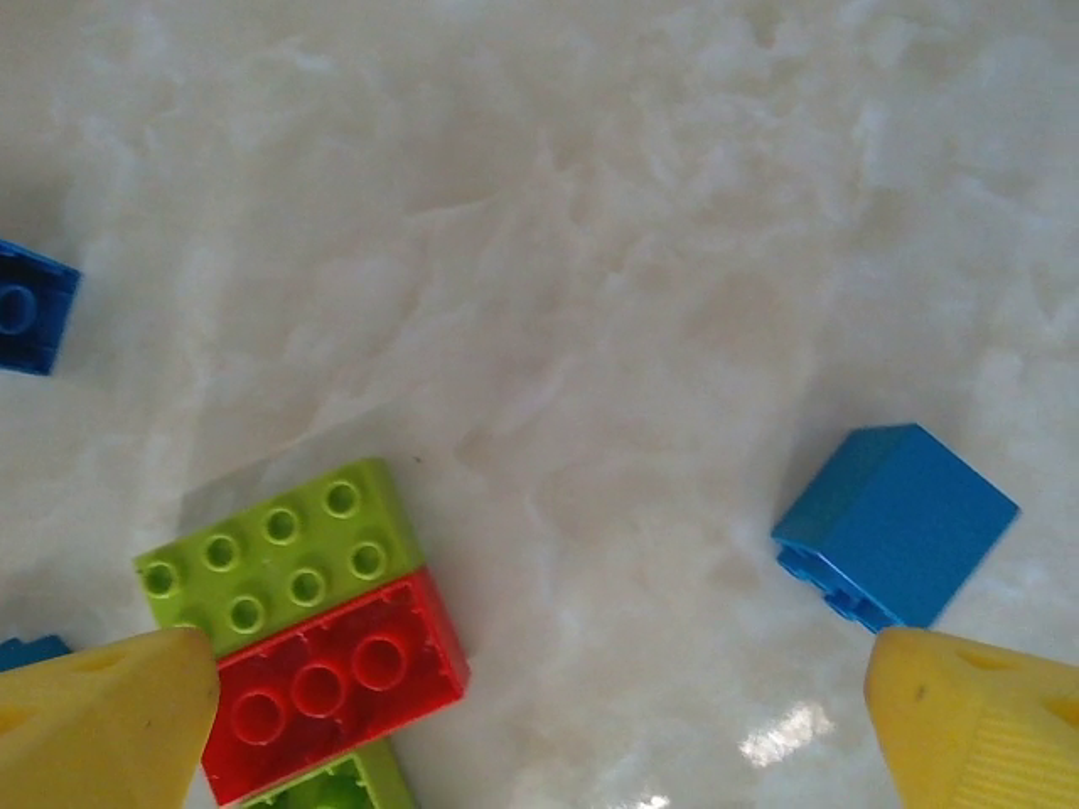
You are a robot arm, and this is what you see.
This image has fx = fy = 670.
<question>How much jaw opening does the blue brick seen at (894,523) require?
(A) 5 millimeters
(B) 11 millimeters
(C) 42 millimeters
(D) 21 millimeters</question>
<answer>(C) 42 millimeters</answer>
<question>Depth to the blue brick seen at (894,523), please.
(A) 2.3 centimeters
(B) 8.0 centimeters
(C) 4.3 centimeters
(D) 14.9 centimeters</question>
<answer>(D) 14.9 centimeters</answer>
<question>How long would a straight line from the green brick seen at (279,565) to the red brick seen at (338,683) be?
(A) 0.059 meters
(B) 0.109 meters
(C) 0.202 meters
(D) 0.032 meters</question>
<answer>(D) 0.032 meters</answer>
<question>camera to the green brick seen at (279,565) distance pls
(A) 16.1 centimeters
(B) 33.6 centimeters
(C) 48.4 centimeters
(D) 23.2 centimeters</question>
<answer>(A) 16.1 centimeters</answer>
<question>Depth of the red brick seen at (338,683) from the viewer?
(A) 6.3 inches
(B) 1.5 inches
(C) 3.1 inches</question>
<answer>(A) 6.3 inches</answer>
